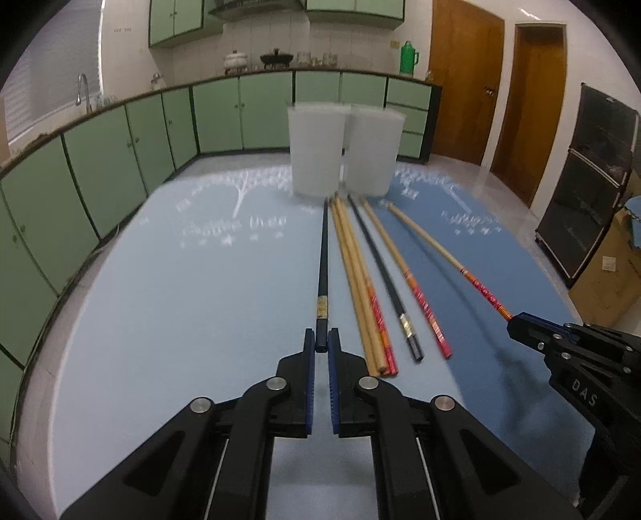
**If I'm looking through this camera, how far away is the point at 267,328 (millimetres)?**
182

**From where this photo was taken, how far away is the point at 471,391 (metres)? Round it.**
0.14

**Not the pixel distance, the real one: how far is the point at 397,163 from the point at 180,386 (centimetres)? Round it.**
214

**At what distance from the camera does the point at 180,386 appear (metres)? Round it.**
0.14

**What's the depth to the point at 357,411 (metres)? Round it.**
0.06

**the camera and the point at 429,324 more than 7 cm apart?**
Yes.

